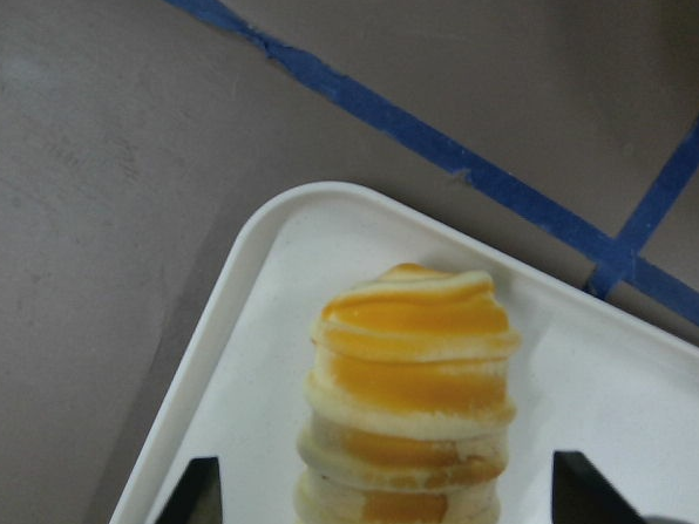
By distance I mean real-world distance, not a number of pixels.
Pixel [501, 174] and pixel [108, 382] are 6.2 inches apart.
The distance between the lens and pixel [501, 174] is 7.3 inches.
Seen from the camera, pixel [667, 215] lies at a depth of 7.3 inches.
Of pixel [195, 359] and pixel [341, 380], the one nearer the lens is pixel [341, 380].
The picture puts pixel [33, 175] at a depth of 7.3 inches.
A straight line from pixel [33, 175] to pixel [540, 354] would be 7.3 inches long.
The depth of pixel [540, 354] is 7.5 inches.
